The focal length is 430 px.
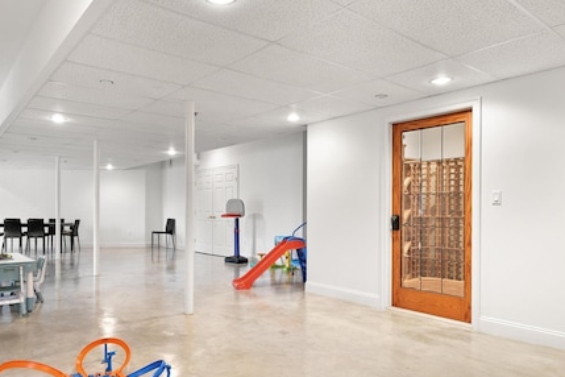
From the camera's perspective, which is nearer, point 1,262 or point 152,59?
point 152,59

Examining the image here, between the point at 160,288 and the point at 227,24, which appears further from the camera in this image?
the point at 160,288

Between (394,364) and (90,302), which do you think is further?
(90,302)

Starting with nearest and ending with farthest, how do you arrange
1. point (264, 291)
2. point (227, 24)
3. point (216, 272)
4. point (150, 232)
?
point (227, 24) → point (264, 291) → point (216, 272) → point (150, 232)

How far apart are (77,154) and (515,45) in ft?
29.2

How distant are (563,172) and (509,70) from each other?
102 centimetres

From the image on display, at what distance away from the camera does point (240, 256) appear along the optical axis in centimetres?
975

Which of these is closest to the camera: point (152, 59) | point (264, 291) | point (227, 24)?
point (227, 24)

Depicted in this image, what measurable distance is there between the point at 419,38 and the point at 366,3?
2.48 ft

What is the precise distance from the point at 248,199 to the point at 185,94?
5.43 meters

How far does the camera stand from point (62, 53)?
11.2ft

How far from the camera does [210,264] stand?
367 inches

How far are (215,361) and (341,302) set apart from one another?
2684 mm

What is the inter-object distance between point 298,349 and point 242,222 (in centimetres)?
656

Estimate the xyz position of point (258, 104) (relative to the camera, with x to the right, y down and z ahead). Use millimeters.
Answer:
(-303, -1003, 5256)

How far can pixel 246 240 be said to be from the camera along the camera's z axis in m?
9.96

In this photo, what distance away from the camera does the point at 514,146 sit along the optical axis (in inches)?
169

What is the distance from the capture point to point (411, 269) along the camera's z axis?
5.18 metres

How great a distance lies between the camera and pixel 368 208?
18.1 feet

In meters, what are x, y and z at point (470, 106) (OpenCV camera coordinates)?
(1.92, -0.83, 4.66)

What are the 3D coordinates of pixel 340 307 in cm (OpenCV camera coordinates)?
(70, 148, 529)

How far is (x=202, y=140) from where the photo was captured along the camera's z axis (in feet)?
25.7

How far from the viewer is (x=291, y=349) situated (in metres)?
3.61
